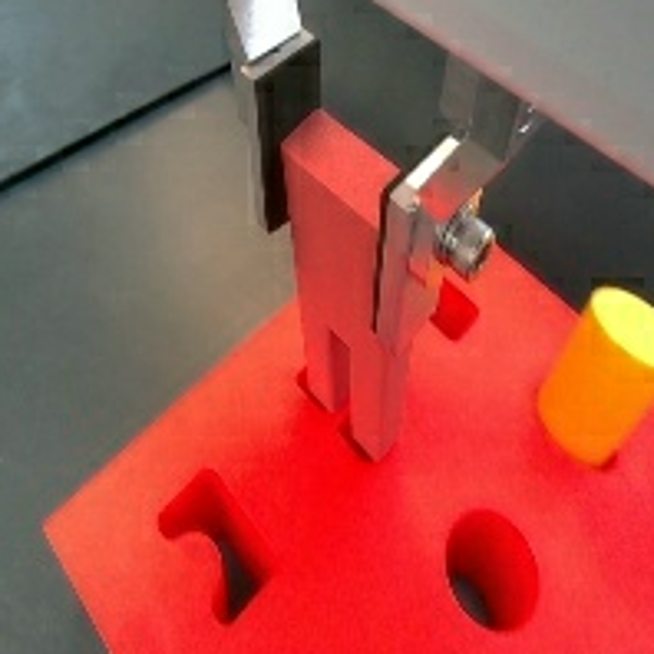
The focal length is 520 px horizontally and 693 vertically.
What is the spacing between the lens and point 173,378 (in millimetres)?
277

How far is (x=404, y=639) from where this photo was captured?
17.5 cm

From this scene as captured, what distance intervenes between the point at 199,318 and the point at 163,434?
0.10 metres

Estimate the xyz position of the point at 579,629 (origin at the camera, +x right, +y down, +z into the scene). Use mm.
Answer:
(91, 82, 183)

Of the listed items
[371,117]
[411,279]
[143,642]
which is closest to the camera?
[411,279]

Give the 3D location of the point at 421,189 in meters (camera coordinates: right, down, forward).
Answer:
(0.019, -0.021, 0.107)

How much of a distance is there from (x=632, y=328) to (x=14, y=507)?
0.881 ft

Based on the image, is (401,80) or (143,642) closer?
(143,642)

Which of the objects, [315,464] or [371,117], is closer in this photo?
[315,464]

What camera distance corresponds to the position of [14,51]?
0.34 metres

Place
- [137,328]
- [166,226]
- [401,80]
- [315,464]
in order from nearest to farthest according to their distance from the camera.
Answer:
[315,464] → [137,328] → [166,226] → [401,80]

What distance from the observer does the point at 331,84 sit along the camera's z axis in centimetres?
40.3

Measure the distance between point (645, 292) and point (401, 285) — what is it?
0.24 metres

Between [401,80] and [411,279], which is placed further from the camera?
[401,80]

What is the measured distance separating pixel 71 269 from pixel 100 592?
0.18m

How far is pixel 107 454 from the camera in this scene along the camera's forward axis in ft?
0.83

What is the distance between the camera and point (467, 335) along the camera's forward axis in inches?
9.71

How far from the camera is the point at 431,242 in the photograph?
0.367 ft

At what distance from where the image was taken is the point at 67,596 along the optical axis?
21.8 centimetres

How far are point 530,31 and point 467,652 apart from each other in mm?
156

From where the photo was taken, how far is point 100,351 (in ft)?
0.92

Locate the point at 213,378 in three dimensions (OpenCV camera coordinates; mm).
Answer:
(-49, 17, 221)

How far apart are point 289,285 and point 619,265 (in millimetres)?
192
